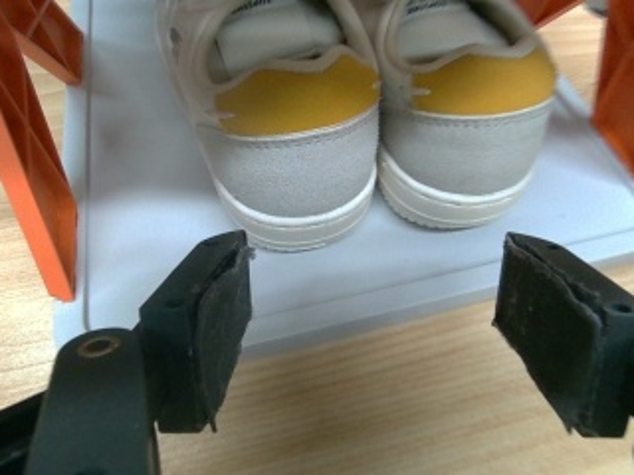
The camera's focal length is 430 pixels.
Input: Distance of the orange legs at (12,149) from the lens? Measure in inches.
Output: Depth: 5 in.
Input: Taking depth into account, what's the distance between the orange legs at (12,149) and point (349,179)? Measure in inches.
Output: Roughly 4 in in a straight line.
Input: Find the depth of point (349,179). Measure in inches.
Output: 6 in.
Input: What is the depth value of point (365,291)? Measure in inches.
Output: Its depth is about 6 in.
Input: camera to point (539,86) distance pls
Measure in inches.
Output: That's 5 in.
